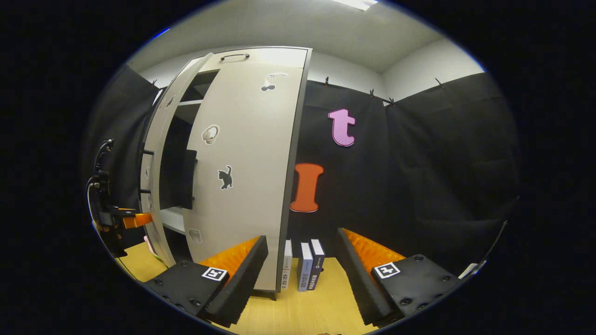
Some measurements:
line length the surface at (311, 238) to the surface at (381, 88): 221.4 cm
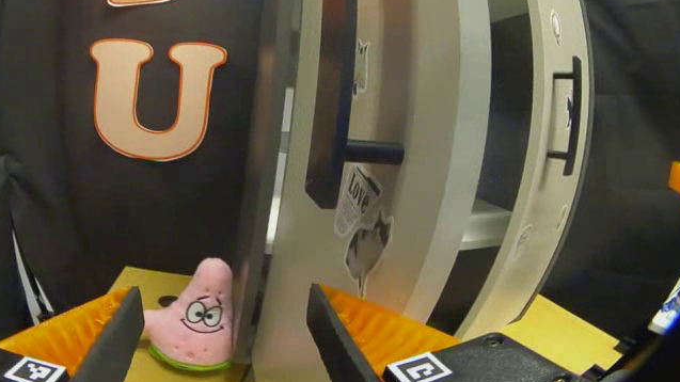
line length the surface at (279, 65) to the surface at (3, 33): 74.6 cm
